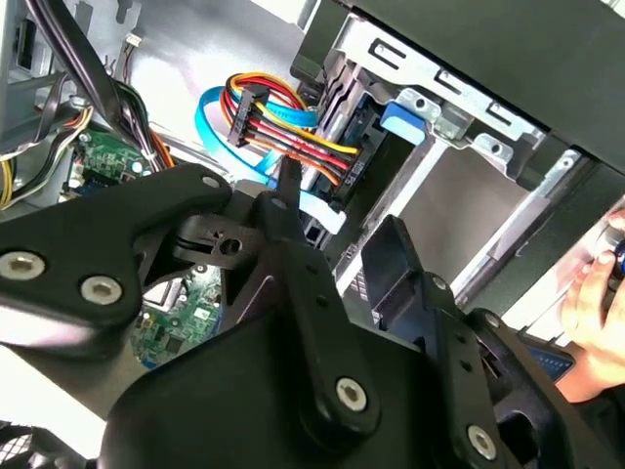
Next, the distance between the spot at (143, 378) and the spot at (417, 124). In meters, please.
About 0.121 meters
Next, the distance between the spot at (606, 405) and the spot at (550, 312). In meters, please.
About 0.245 meters
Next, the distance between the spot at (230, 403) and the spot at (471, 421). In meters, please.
About 0.046 meters
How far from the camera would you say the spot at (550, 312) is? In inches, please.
About 15.7 inches
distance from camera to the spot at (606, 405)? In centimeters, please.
About 51.8 centimeters
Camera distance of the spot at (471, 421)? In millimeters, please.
About 74 millimeters
